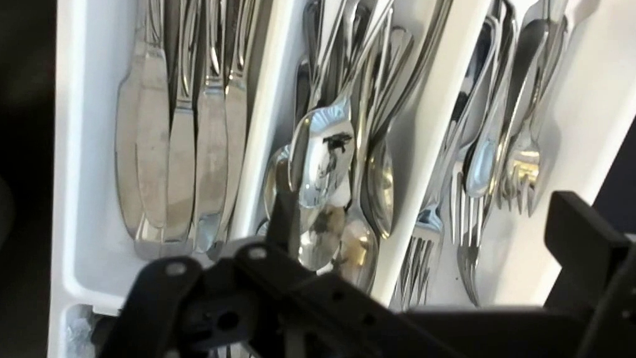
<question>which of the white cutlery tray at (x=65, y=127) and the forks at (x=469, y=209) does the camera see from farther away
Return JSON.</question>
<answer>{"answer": "forks"}</answer>
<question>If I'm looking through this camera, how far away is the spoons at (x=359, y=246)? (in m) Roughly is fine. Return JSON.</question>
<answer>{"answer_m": 0.28}</answer>
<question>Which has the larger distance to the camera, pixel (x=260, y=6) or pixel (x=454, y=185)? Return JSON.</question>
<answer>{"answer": "pixel (x=454, y=185)"}</answer>
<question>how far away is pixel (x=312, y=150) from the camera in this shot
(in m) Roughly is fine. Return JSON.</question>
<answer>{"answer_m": 0.25}</answer>
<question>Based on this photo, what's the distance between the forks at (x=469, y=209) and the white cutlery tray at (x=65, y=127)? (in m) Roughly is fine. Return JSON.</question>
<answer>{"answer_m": 0.23}</answer>
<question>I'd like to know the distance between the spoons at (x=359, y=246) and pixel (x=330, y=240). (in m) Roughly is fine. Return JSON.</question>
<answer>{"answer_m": 0.02}</answer>
